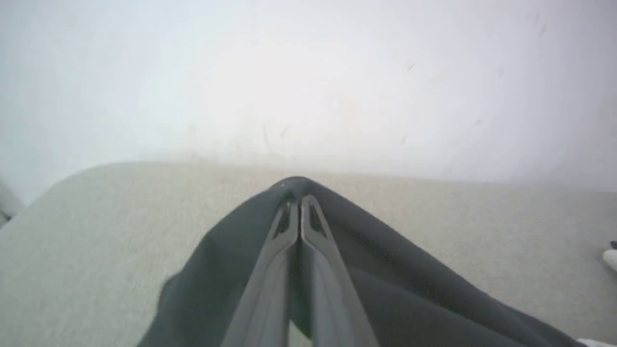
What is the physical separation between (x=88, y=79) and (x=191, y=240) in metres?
0.400

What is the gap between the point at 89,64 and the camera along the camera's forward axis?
1.297 ft

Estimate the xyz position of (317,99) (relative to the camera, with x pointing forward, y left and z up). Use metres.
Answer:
(0.417, -0.018, 0.118)

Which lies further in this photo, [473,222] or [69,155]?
[69,155]

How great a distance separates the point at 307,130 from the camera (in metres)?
0.456

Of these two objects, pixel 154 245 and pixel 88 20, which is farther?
pixel 88 20

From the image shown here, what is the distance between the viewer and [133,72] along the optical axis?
1.320 ft

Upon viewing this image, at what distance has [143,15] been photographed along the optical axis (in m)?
0.349

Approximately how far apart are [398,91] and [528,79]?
0.693 feet

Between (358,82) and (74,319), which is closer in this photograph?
(74,319)

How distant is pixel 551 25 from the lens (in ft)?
1.072

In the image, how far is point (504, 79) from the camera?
0.379 meters

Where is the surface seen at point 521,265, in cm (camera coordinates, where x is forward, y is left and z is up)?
(22.1, -20.6, -9.5)

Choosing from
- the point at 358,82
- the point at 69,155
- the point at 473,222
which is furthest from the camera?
the point at 69,155

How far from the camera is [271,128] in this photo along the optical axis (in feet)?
1.501

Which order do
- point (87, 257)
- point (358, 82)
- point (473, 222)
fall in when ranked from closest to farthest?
point (87, 257) < point (473, 222) < point (358, 82)

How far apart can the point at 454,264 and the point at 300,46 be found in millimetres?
346

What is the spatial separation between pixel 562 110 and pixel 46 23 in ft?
2.901

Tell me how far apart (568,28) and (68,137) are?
91.6 centimetres

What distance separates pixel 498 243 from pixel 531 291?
56 millimetres

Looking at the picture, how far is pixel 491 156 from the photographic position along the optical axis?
0.470 metres

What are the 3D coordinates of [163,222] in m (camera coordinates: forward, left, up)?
(0.249, 0.150, -0.058)

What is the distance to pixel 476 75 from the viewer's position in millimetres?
379
